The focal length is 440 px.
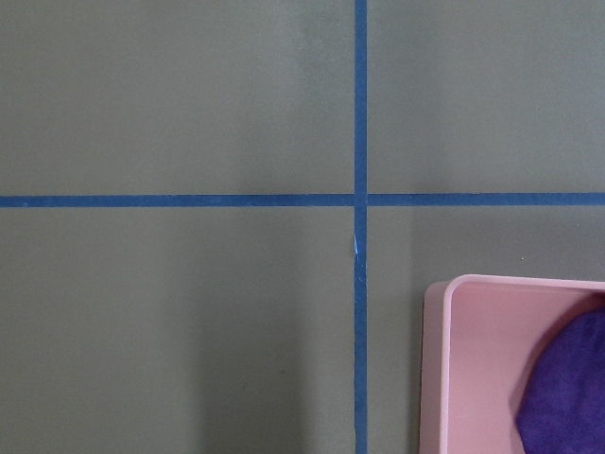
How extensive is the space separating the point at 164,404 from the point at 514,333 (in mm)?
287

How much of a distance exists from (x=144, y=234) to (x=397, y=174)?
0.218 metres

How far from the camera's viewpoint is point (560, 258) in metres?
0.345

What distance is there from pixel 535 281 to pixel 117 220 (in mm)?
318

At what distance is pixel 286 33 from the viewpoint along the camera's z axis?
0.373 m

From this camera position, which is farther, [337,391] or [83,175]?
[83,175]

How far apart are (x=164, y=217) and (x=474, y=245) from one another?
25.6 centimetres

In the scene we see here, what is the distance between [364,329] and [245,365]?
0.332 feet

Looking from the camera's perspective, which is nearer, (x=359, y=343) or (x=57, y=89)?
(x=359, y=343)

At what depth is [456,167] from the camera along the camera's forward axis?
0.355 metres

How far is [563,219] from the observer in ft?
1.137

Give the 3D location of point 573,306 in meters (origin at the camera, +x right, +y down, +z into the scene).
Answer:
(0.209, 0.063, 0.338)

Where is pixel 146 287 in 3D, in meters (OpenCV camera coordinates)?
(-0.132, 0.052, 0.367)

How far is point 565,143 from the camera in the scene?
35.0 cm

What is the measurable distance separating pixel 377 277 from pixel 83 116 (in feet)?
0.945

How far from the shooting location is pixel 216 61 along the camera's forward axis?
1.234ft

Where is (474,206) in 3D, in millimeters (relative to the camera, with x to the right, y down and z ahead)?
(137, -15, 352)

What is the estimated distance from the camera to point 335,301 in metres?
0.355

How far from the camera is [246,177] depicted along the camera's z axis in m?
0.368

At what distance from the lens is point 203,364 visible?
35.9 centimetres
